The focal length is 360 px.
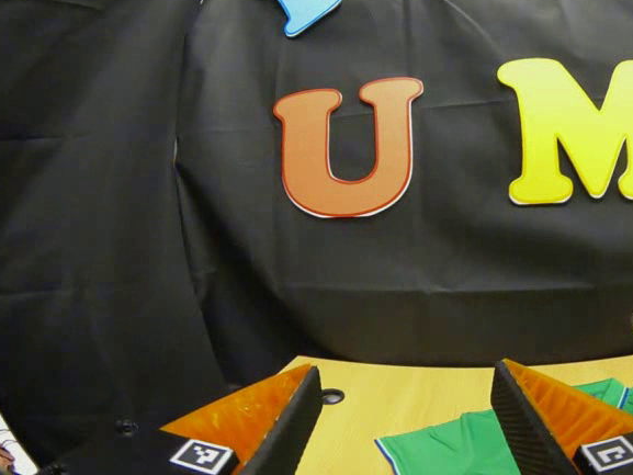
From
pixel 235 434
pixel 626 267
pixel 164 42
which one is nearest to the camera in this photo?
pixel 235 434

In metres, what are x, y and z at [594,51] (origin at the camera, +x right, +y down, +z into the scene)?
(0.499, -0.417, 0.420)

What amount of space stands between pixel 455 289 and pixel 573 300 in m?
0.21

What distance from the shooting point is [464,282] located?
554 millimetres

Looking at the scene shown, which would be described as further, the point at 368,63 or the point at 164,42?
the point at 164,42

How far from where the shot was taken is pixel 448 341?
58.4 cm

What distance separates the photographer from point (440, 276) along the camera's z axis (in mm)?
575

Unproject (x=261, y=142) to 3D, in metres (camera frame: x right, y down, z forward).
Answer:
(-0.132, -0.238, 0.760)

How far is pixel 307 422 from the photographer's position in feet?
0.41

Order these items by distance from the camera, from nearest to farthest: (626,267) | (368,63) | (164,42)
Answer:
1. (626,267)
2. (368,63)
3. (164,42)

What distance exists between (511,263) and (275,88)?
676 mm

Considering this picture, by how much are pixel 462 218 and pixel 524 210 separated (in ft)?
0.36

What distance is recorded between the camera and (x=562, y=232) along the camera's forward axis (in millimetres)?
465

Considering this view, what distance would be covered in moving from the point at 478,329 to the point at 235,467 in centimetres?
57.9

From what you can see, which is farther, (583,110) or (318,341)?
(318,341)

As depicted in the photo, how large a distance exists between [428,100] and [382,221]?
0.28m

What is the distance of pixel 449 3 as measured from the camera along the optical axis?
0.57 metres

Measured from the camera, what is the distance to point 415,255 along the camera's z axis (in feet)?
1.96

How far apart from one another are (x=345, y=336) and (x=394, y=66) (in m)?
0.64

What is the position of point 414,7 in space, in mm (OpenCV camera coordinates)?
(179, -593, 611)

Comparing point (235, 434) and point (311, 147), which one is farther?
point (311, 147)

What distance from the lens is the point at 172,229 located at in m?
0.79

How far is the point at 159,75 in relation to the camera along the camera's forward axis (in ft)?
2.55
